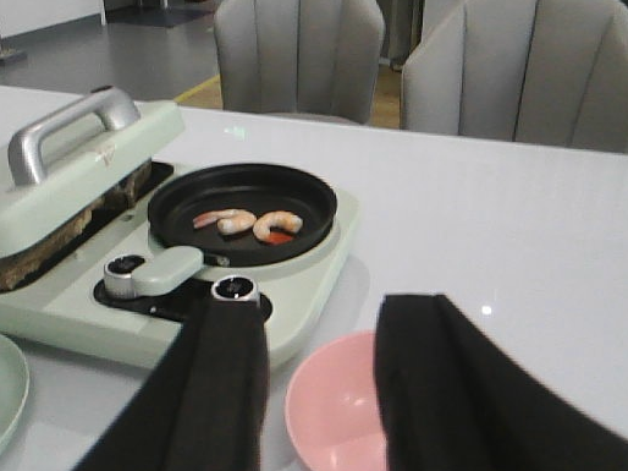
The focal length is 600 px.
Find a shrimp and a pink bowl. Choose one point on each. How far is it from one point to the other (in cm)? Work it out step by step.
Shrimp: at (284, 220), depth ≈ 52.1 cm
Pink bowl: at (332, 422), depth ≈ 37.7 cm
Gap across the image ≈ 12.0 cm
Depth gap = 52.1 - 37.7 = 14.4 cm
Straight-line distance = sqrt(gap across the image^2 + depth gap^2) = sqrt(12.0^2 + 14.4^2) = 18.7 cm
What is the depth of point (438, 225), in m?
0.652
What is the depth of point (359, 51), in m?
1.693
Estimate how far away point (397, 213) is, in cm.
67.3
